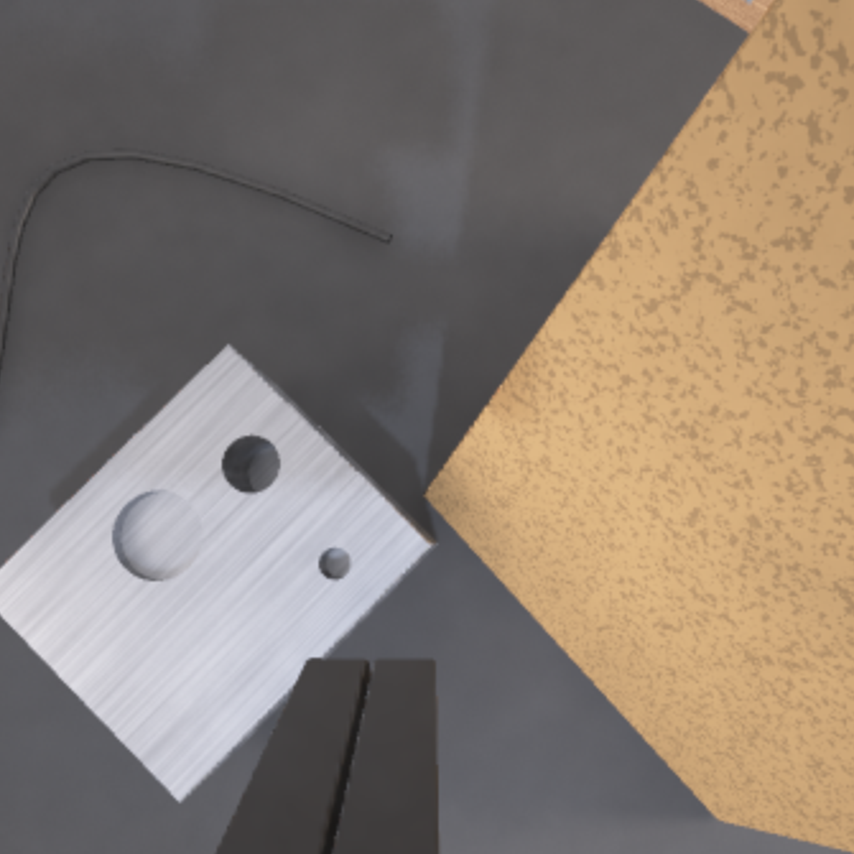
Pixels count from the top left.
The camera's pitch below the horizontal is 80 deg.
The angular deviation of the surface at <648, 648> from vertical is 20 deg.
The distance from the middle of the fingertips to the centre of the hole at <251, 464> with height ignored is 0.055 m.
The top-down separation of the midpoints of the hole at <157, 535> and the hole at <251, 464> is 0.028 m.
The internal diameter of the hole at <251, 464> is 0.014 m.
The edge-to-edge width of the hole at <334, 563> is 0.008 m.
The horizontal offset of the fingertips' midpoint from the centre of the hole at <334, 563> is 0.024 m.
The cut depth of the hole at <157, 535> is 0.004 m.
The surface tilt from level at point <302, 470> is 0 deg.
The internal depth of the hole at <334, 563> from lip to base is 0.009 m.
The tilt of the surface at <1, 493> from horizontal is 0 deg.
